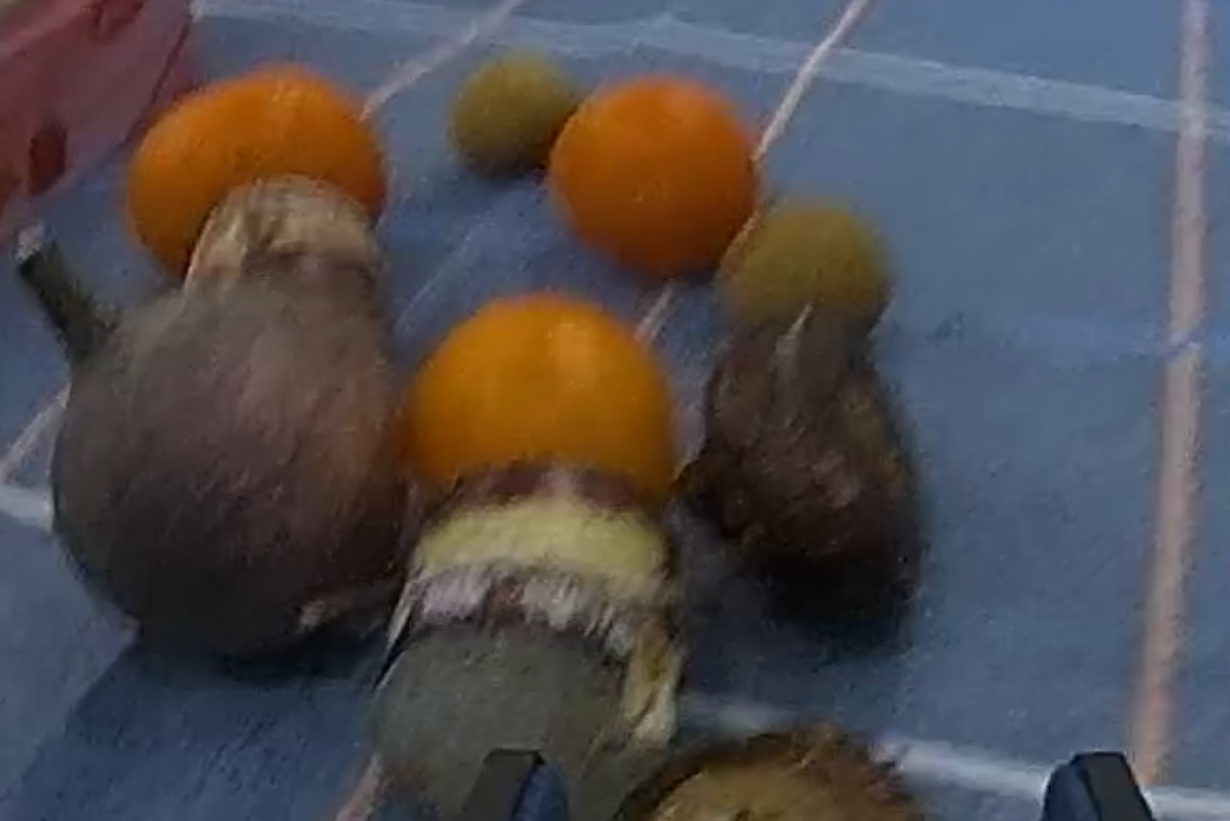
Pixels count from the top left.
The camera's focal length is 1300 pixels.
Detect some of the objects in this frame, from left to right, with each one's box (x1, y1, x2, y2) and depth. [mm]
1. orange fruit: [124, 65, 388, 276], 201 mm
2. orange fruit: [407, 293, 677, 494], 158 mm
3. small green fruit: [449, 53, 584, 179], 245 mm
4. orange fruit: [546, 76, 760, 279], 213 mm
5. dark brown tuber: [684, 310, 922, 620], 151 mm
6. small green fruit: [715, 196, 892, 325], 199 mm

